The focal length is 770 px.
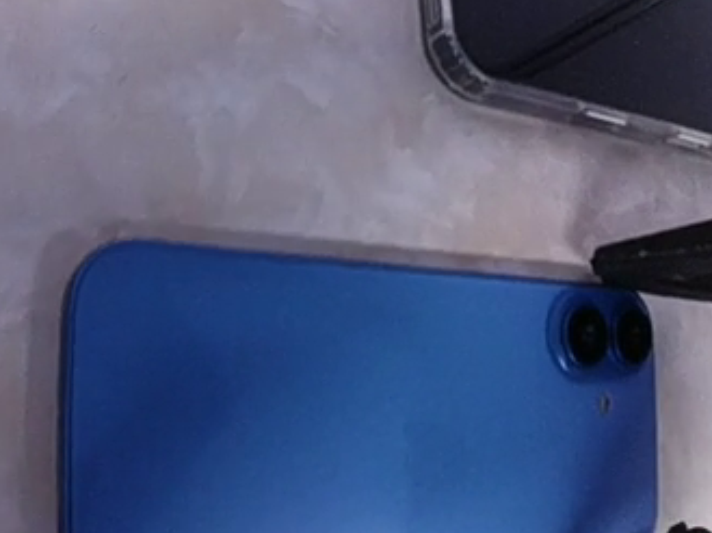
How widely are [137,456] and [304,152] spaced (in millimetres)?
69

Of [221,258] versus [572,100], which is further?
[572,100]

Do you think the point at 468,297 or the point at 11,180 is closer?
the point at 11,180

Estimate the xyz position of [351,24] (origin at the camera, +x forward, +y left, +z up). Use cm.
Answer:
(16.5, 0.1, 5.4)

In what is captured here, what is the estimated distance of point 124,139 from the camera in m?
0.135

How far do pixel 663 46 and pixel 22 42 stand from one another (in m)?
0.180

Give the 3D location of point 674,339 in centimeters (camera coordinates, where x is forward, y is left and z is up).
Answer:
(20.9, -9.2, -2.2)

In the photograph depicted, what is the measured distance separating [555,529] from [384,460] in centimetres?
5.1

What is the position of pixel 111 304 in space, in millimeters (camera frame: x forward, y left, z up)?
(124, 41, -7)

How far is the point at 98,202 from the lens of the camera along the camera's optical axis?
0.130 m

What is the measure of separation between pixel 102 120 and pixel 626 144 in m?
0.148

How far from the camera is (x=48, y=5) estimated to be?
130 mm

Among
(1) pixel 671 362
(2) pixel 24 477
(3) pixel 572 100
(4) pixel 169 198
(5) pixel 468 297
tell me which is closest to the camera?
(2) pixel 24 477

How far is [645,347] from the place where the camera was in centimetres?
18.9

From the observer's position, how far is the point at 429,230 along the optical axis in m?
0.168

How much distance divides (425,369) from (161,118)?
72mm

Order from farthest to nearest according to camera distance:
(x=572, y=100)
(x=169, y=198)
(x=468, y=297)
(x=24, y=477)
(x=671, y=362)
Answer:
(x=671, y=362) → (x=572, y=100) → (x=468, y=297) → (x=169, y=198) → (x=24, y=477)

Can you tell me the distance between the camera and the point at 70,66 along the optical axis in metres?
0.131

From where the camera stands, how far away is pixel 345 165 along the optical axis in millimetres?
159

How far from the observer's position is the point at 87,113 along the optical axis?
131mm

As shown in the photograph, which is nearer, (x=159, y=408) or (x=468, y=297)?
(x=159, y=408)

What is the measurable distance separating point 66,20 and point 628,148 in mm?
157

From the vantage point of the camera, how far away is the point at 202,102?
14.4cm
